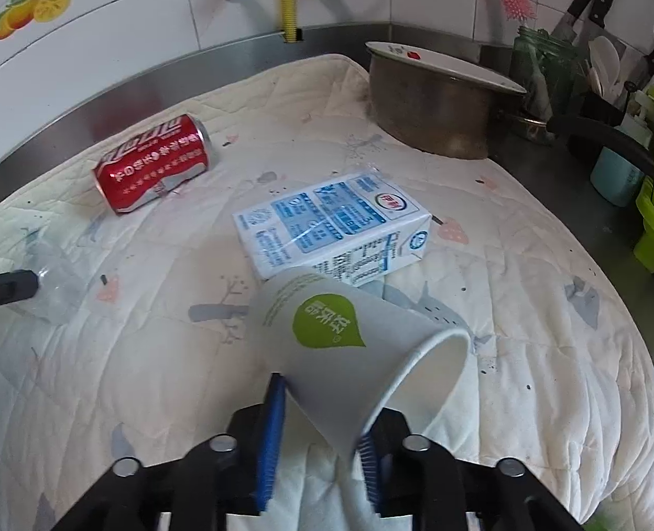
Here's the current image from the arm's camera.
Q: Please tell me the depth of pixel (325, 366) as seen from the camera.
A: 10.0cm.
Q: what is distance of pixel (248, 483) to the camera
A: 6.0cm.
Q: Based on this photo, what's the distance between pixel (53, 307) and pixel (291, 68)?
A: 39.1cm.
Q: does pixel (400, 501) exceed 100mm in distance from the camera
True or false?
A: False.
